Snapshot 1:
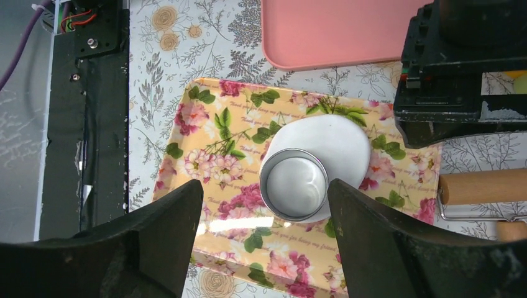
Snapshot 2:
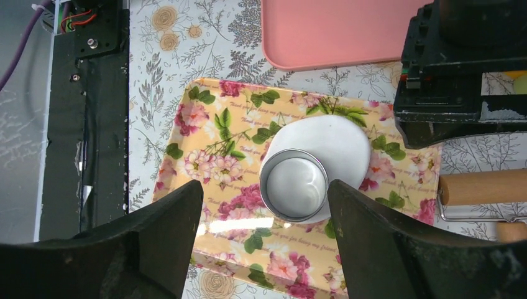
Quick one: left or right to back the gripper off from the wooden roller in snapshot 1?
left
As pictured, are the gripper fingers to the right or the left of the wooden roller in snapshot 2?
left
